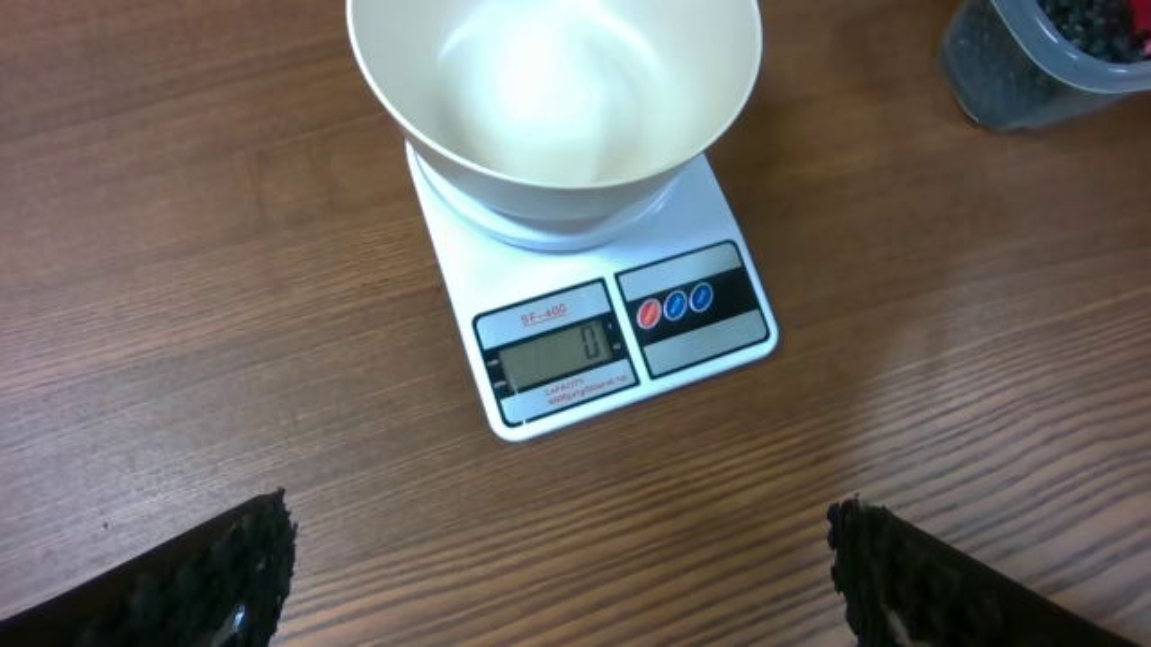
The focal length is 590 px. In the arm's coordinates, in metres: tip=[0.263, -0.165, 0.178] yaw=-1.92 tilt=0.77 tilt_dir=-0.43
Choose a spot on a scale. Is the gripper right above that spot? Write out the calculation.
Scale: at (614, 311)
Spot straight below the gripper: (538, 519)
Error right in the picture ≈ 0.033 m
Error up in the picture ≈ 0.097 m
Picture right, in the arm's axes = (cos(yaw), sin(yaw)) = (cos(-1.92), sin(-1.92)) = (-0.342, -0.940)
Picture up, in the arm's axes = (-sin(yaw), cos(yaw)) = (0.940, -0.342)
Move = error right * picture right + error up * picture up = 0.033 * (-0.342, -0.940) + 0.097 * (0.940, -0.342) = (0.080, -0.064) m
New position = tip + move = (0.263, -0.165) + (0.080, -0.064) = (0.343, -0.229) m
Distance to move = sqrt(0.080^2 + (-0.064)^2) = 0.102 m
Lined up (within 0.02 m)? 0.102 >= 0.02, so no
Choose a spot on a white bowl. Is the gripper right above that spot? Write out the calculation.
White bowl: at (558, 99)
Spot straight below the gripper: (538, 519)
Error right in the picture ≈ 0.002 m
Error up in the picture ≈ 0.201 m
Picture right, in the arm's axes = (cos(yaw), sin(yaw)) = (cos(-1.92), sin(-1.92)) = (-0.342, -0.940)
Picture up, in the arm's axes = (-sin(yaw), cos(yaw)) = (0.940, -0.342)
Move = error right * picture right + error up * picture up = 0.002 * (-0.342, -0.940) + 0.201 * (0.940, -0.342) = (0.188, -0.071) m
New position = tip + move = (0.263, -0.165) + (0.188, -0.071) = (0.451, -0.236) m
Distance to move = sqrt(0.188^2 + (-0.071)^2) = 0.201 m
Lined up (within 0.02 m)? 0.201 >= 0.02, so no
